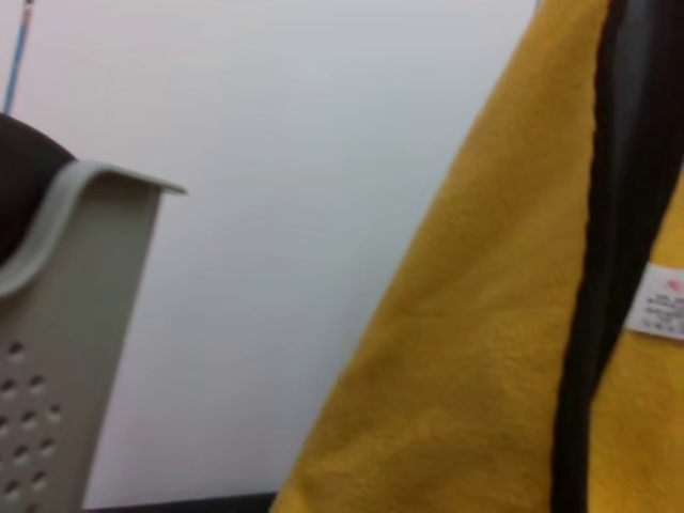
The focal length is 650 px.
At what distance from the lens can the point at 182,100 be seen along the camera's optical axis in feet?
1.295

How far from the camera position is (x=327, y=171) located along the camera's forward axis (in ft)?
1.422

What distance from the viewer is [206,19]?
394 millimetres

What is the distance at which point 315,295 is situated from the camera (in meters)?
0.436

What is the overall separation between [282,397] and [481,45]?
11.25 inches

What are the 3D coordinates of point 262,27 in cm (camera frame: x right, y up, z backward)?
(-4.6, 14.7, -41.3)

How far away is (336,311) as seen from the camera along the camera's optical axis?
442 mm

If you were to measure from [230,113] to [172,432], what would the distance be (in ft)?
0.662

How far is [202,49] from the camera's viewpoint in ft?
1.301

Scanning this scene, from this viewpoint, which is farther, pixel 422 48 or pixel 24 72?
pixel 422 48

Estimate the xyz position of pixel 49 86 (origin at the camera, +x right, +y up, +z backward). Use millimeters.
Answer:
(-154, 94, -356)

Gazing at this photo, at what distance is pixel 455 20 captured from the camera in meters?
0.463

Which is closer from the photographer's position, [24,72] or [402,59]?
[24,72]

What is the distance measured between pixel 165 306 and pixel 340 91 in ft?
0.594

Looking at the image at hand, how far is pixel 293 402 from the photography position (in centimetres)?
43.5

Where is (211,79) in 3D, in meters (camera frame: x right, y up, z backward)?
(-0.076, 0.111, -0.402)

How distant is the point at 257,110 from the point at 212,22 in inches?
2.26

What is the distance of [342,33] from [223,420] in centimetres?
26.5

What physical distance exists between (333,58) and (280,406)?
234 millimetres

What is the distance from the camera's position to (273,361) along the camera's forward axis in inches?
16.83
